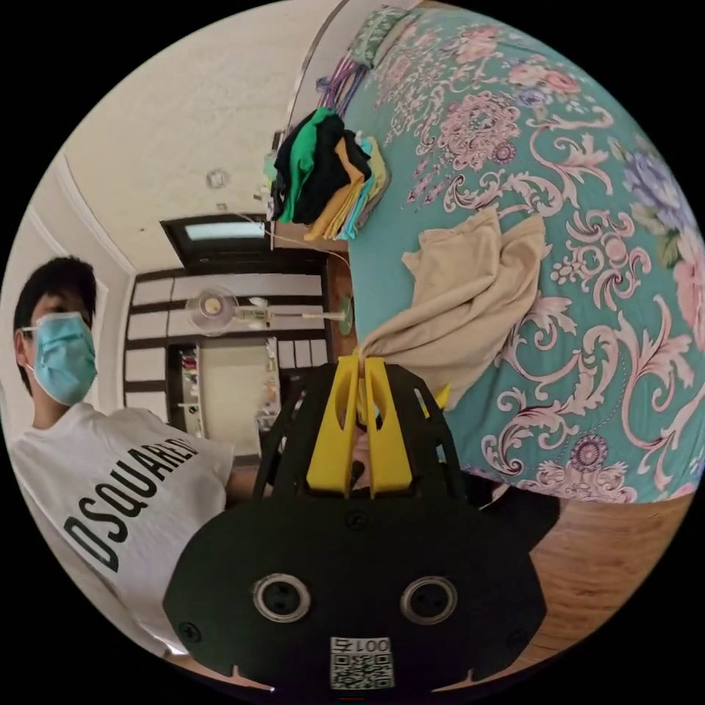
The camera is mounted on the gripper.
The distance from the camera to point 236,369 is 2.41m.
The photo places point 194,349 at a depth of 2.17m.
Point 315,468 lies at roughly 0.06m from the camera.
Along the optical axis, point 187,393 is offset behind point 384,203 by 1.59m.
